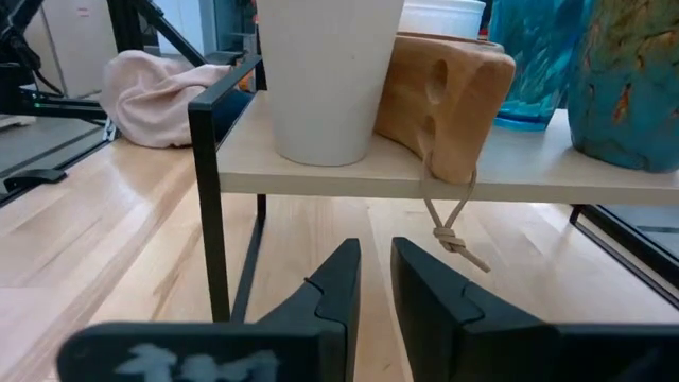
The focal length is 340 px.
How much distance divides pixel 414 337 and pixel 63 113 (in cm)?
84.4

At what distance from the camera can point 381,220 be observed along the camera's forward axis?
1.388ft

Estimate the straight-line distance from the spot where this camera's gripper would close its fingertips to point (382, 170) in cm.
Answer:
8.5

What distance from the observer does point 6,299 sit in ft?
0.890

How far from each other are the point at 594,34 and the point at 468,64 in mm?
125

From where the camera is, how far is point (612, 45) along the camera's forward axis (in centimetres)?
19.5

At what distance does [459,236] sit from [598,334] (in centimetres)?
38.7

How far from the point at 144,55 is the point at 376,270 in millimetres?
547

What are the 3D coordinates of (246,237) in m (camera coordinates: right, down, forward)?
(-0.101, 0.046, 0.370)

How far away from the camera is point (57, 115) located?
0.673 meters

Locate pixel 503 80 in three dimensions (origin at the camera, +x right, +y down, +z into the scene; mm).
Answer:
(66, -46, 139)

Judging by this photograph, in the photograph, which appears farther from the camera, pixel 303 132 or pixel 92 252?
pixel 92 252

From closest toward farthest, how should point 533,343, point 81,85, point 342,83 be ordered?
point 533,343 → point 342,83 → point 81,85

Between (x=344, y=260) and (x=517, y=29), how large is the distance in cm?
27.3

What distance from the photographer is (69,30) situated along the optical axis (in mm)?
3280

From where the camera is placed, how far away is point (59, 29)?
10.441 feet

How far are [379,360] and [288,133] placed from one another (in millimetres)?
176

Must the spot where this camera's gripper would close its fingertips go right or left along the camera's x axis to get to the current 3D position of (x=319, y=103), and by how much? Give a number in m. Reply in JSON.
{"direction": "left", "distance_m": 0.021}

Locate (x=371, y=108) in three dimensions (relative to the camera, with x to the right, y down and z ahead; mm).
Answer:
(17, -45, 182)

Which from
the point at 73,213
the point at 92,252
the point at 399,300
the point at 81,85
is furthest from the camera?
the point at 81,85

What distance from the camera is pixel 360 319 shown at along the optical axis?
0.922 ft

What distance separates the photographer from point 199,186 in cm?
17.0

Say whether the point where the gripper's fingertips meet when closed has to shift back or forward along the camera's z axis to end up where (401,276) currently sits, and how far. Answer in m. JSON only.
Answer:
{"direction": "back", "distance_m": 0.020}

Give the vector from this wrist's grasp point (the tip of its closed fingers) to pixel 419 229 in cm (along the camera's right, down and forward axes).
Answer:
(8.4, 2.4, 29.9)

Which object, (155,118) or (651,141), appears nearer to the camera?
(651,141)

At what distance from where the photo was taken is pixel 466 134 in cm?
16.0

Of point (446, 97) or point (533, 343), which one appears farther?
point (446, 97)
